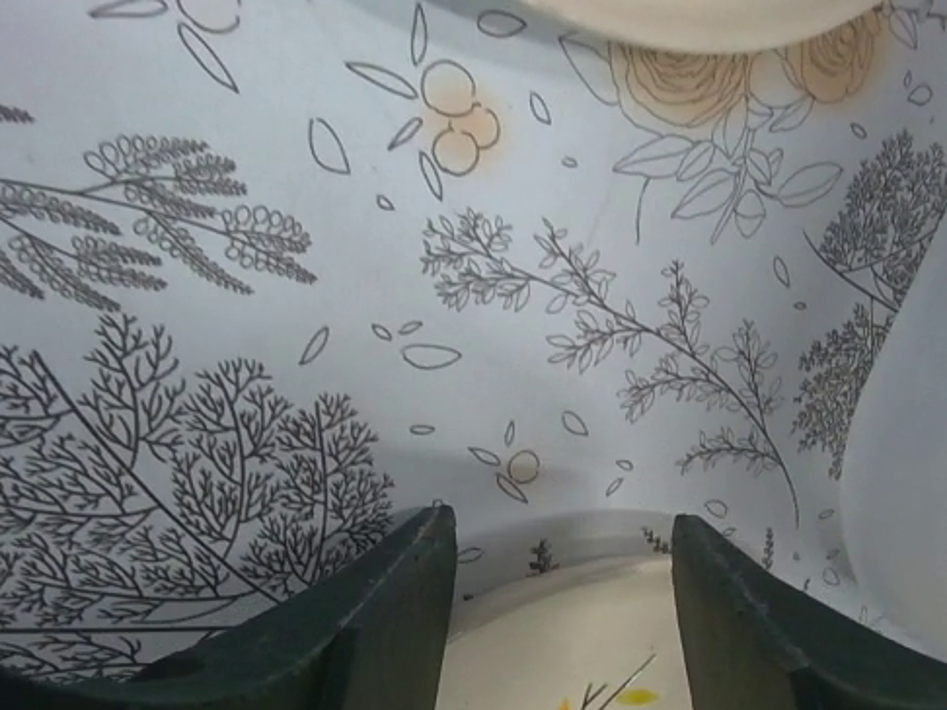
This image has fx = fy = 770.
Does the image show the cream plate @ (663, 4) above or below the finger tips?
In the image, the cream plate @ (663, 4) is above the finger tips.
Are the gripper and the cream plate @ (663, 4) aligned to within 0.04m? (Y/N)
N
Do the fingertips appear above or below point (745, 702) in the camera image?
In the camera image, the fingertips are above point (745, 702).
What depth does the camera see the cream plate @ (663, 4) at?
By my estimate, the cream plate @ (663, 4) is 0.13m from the camera.
